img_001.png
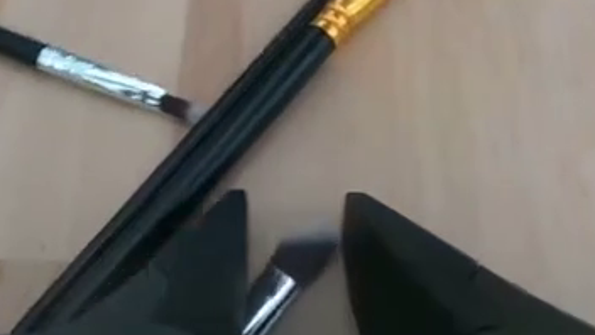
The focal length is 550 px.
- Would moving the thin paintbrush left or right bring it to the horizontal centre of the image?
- right
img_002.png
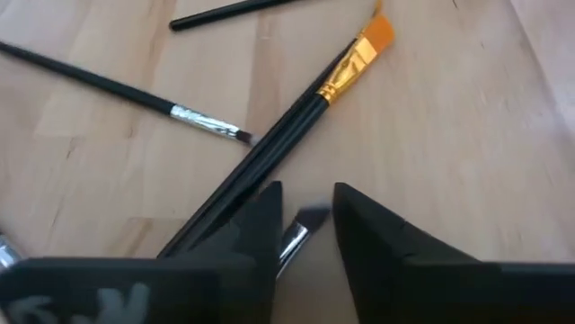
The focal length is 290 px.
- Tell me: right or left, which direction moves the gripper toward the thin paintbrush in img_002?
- left
